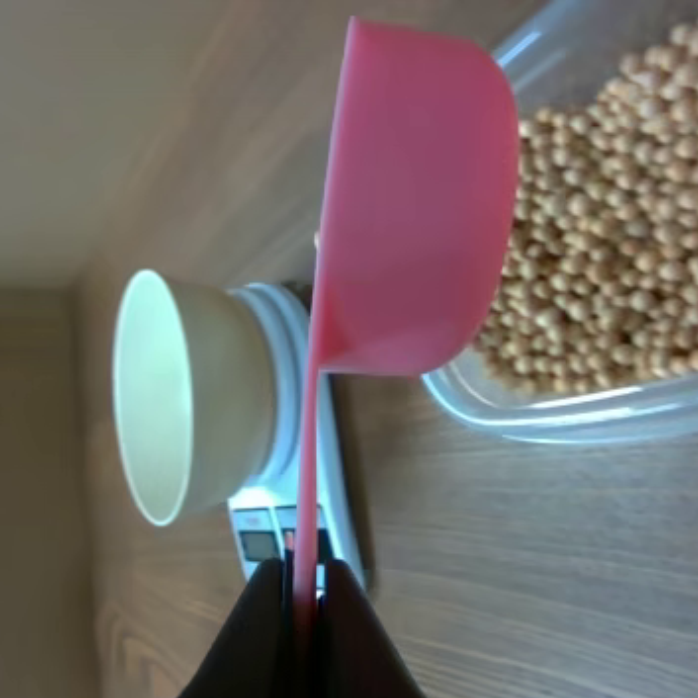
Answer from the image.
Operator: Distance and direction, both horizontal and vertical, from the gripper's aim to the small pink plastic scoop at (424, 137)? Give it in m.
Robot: right by 0.020 m / up by 0.060 m
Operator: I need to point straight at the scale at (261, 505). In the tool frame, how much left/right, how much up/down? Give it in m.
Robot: left by 0.034 m / down by 0.221 m
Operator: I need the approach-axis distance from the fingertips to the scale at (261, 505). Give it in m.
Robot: 0.306 m
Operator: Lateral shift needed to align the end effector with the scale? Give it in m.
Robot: left by 0.034 m
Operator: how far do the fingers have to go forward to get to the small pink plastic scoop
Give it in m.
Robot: 0.040 m
